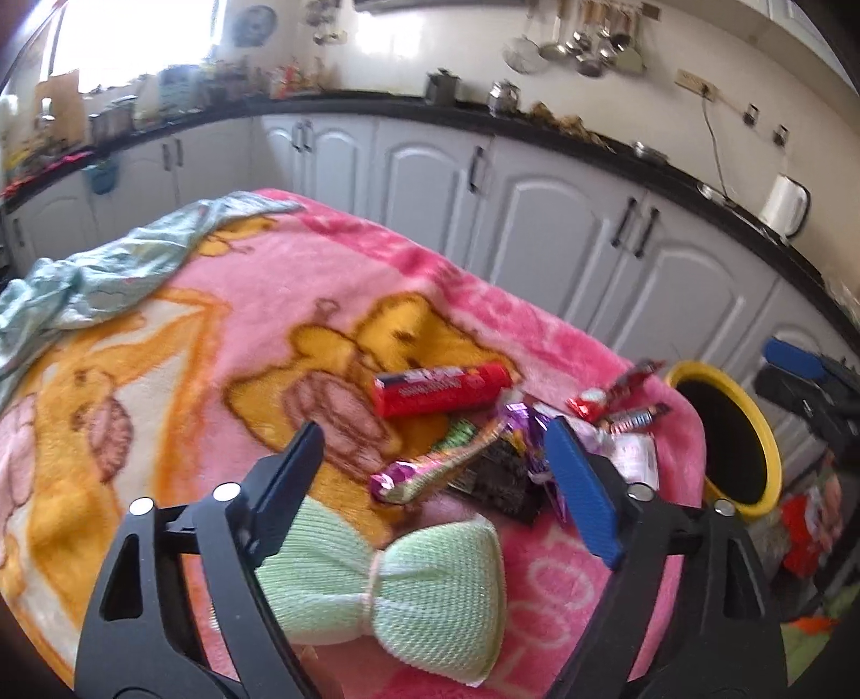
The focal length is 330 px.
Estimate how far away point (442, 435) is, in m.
0.210
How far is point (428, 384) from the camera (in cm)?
20.9
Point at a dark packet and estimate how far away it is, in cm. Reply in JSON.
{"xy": [497, 479], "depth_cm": 17.7}
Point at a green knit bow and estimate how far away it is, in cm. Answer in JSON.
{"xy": [398, 581], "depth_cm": 11.2}
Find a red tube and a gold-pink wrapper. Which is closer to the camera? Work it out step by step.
Red tube: at (441, 387), depth ≈ 21.0 cm
Gold-pink wrapper: at (438, 468), depth ≈ 16.1 cm
Compare the depths: 16.1 < 21.0
Answer: gold-pink wrapper
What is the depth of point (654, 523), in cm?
5.5
